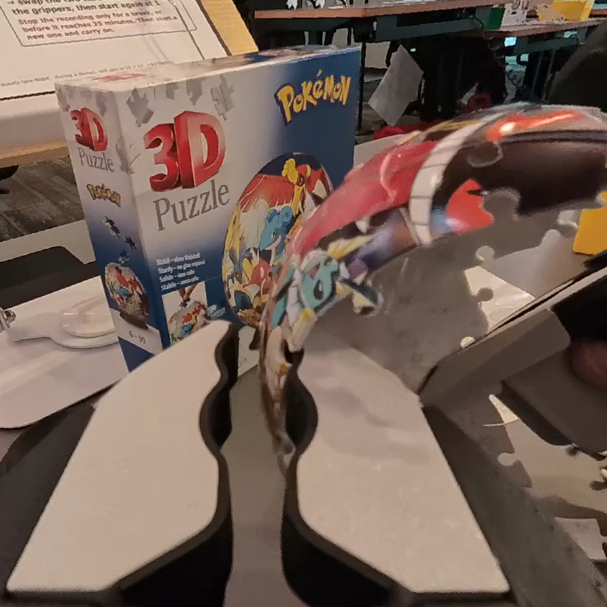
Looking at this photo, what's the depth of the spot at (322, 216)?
10.9 cm

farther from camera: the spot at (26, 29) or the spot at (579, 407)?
The spot at (26, 29)

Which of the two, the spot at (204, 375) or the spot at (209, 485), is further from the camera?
The spot at (204, 375)

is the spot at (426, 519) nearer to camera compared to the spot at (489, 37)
Yes

